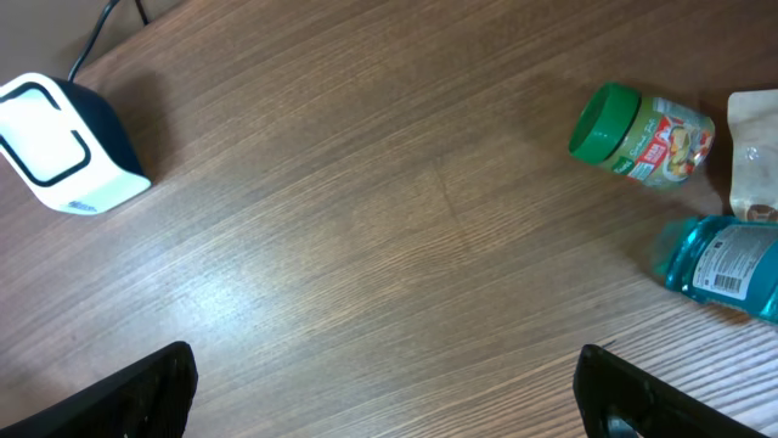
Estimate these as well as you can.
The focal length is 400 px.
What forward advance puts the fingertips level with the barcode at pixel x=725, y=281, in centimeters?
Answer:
17.2 centimeters ahead.
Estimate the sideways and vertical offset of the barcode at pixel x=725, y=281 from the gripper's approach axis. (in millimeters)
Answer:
It's 249 millimeters to the right and 91 millimeters down.
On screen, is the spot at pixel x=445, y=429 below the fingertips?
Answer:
Yes.
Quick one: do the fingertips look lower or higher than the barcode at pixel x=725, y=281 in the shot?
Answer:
The fingertips are lower in the shot.
